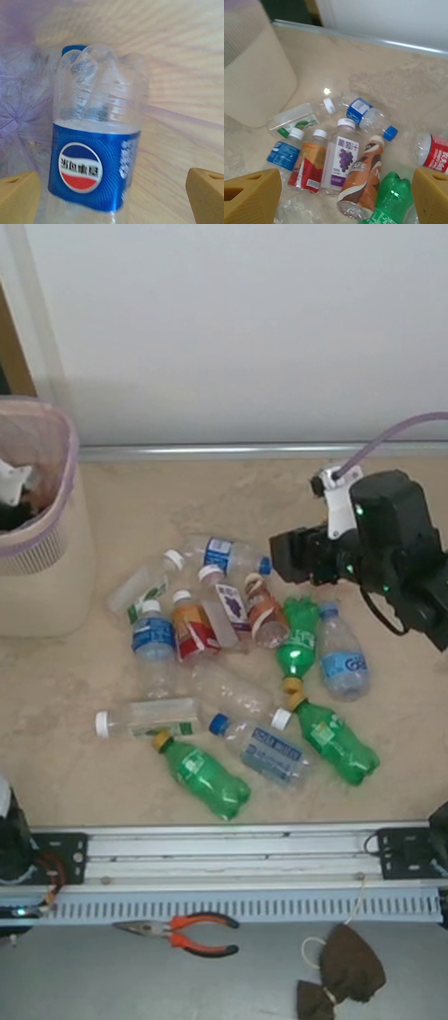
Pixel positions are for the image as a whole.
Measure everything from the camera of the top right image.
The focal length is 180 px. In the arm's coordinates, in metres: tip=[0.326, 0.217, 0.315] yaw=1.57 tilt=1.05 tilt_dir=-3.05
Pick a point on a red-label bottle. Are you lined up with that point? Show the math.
Red-label bottle: at (444, 154)
Going straight down, the gripper lands at: (371, 210)
Error right in the image ~ 0.128 m
Error up in the image ~ 0.084 m
Image right, in the arm's axes = (cos(yaw), sin(yaw)) = (cos(1.57), sin(1.57)) = (0.001, 1.000)
Image up, in the arm's axes = (-sin(yaw), cos(yaw)) = (-1.000, 0.001)
Move = error right * image right + error up * image up = 0.128 * (0.001, 1.000) + 0.084 * (-1.000, 0.001) = (-0.084, 0.128) m
Target = tip + move = (0.326, 0.217) + (-0.084, 0.128) = (0.242, 0.345) m
Length of the move = sqrt((-0.084)**2 + 0.128**2) = 0.153 m
Lined up (within 0.02 m)? 0.153 >= 0.02, so no
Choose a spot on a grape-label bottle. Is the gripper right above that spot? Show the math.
Grape-label bottle: at (344, 156)
Going straight down, the gripper lands at: (371, 210)
Error right in the image ~ -0.049 m
Error up in the image ~ 0.097 m
Image right, in the arm's axes = (cos(yaw), sin(yaw)) = (cos(1.57), sin(1.57)) = (0.001, 1.000)
Image up, in the arm's axes = (-sin(yaw), cos(yaw)) = (-1.000, 0.001)
Move = error right * image right + error up * image up = -0.049 * (0.001, 1.000) + 0.097 * (-1.000, 0.001) = (-0.097, -0.049) m
Target = tip + move = (0.326, 0.217) + (-0.097, -0.049) = (0.229, 0.168) m
Length of the move = sqrt((-0.097)**2 + (-0.049)**2) = 0.109 m
Lined up (within 0.02 m)? 0.109 >= 0.02, so no
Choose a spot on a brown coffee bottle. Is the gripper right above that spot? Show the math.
Brown coffee bottle: at (366, 179)
Going straight down, the gripper lands at: (371, 210)
Error right in the image ~ -0.006 m
Error up in the image ~ 0.044 m
Image right, in the arm's axes = (cos(yaw), sin(yaw)) = (cos(1.57), sin(1.57)) = (0.001, 1.000)
Image up, in the arm's axes = (-sin(yaw), cos(yaw)) = (-1.000, 0.001)
Move = error right * image right + error up * image up = -0.006 * (0.001, 1.000) + 0.044 * (-1.000, 0.001) = (-0.044, -0.006) m
Target = tip + move = (0.326, 0.217) + (-0.044, -0.006) = (0.282, 0.211) m
Length of the move = sqrt((-0.044)**2 + (-0.006)**2) = 0.044 m
Lined up (within 0.02 m)? 0.044 >= 0.02, so no
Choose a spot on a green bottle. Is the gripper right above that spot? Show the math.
Green bottle: at (393, 198)
Going straight down, the gripper lands at: (371, 210)
Error right in the image ~ 0.035 m
Error up in the image ~ 0.020 m
Image right, in the arm's axes = (cos(yaw), sin(yaw)) = (cos(1.57), sin(1.57)) = (0.001, 1.000)
Image up, in the arm's axes = (-sin(yaw), cos(yaw)) = (-1.000, 0.001)
Move = error right * image right + error up * image up = 0.035 * (0.001, 1.000) + 0.020 * (-1.000, 0.001) = (-0.020, 0.035) m
Target = tip + move = (0.326, 0.217) + (-0.020, 0.035) = (0.306, 0.252) m
Length of the move = sqrt((-0.020)**2 + 0.035**2) = 0.040 m
Lined up (within 0.02 m)? 0.040 >= 0.02, so no
